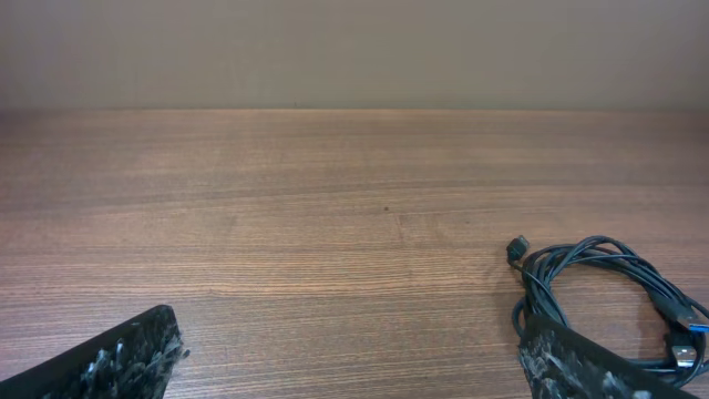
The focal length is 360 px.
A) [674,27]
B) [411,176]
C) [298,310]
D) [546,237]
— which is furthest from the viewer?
[674,27]

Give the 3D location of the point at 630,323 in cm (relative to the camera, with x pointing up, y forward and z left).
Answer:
(-9.4, 27.2, -21.1)

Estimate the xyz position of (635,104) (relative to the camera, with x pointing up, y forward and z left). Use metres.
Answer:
(0.168, 0.625, -0.493)

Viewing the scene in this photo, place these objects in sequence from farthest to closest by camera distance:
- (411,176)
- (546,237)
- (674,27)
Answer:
(674,27)
(411,176)
(546,237)

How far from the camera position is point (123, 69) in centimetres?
54.2

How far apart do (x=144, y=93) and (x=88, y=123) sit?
9.3 centimetres

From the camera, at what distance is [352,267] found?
309 millimetres

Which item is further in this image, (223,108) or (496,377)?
(223,108)

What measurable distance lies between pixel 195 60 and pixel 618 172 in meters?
0.612

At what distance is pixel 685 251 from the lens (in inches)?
13.35

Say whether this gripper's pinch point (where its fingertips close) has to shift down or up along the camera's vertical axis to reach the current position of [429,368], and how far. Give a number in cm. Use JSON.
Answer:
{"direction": "down", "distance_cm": 7.8}

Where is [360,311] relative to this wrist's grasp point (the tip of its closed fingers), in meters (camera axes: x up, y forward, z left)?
(-0.051, 0.178, -0.005)

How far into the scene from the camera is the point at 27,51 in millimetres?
518

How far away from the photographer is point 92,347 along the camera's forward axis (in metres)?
0.068

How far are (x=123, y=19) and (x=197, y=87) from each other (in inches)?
4.99

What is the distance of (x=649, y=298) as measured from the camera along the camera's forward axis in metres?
0.291

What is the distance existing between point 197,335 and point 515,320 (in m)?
0.232

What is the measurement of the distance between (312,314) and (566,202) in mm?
307

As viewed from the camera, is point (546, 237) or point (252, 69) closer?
point (546, 237)

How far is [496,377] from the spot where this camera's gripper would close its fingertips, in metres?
0.187

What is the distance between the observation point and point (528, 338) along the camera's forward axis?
0.093 meters

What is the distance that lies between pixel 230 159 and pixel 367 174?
0.173 meters

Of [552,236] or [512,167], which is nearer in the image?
[552,236]

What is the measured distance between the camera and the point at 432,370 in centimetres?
23.7

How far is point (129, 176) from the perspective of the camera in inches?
16.18

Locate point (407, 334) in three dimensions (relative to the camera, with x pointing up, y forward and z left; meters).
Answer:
(-0.096, 0.259, -0.037)

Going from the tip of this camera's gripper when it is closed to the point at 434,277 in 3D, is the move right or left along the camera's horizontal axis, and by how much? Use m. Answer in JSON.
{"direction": "right", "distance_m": 0.068}
